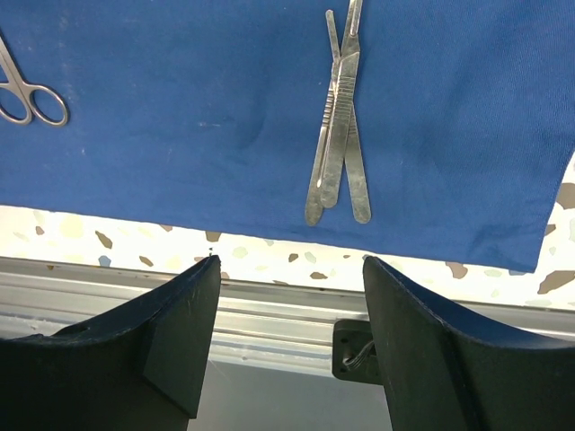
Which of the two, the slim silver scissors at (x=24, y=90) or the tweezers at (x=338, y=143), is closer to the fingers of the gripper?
the tweezers

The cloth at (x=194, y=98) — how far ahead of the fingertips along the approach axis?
107 mm

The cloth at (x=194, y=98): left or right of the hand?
left

